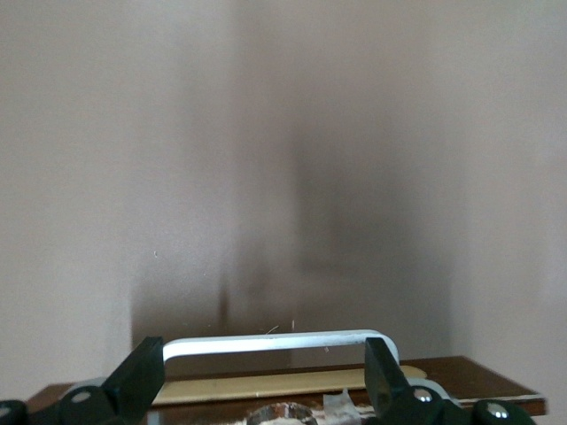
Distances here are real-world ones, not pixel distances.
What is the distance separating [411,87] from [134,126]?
1.059 feet

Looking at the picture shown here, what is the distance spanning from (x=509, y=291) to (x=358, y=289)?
7.52 inches

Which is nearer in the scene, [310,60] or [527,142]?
[310,60]

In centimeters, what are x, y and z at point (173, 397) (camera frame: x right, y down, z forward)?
(-6.5, 10.5, 19.7)

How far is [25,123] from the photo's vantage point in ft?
1.160

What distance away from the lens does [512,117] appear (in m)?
0.426

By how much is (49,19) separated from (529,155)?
57.5 cm

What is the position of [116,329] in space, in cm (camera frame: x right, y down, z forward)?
(-17.6, 11.8, 35.4)

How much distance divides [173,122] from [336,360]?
0.319 metres

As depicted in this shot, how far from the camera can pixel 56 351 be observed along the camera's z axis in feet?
1.136

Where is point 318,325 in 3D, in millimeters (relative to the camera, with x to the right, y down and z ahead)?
(36, 122, 383)

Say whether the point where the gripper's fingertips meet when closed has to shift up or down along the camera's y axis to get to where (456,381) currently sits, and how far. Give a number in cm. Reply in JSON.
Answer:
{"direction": "down", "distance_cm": 5.3}

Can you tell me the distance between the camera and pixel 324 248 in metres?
0.388

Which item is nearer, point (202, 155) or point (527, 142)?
point (202, 155)

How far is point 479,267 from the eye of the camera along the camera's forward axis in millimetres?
410

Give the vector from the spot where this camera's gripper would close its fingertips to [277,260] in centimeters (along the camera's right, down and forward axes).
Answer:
(0.1, -1.3, 21.6)

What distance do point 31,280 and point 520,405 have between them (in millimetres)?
429

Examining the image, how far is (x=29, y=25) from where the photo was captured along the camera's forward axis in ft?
1.177

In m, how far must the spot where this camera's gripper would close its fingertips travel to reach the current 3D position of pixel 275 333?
0.221

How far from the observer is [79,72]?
363 mm

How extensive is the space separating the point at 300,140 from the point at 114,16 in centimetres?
24.3

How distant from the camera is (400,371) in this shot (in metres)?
0.119

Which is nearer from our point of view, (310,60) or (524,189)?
(310,60)

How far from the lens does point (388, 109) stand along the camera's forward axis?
40.6cm

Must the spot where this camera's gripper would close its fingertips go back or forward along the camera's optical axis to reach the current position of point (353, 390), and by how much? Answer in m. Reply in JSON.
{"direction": "forward", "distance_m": 0.049}
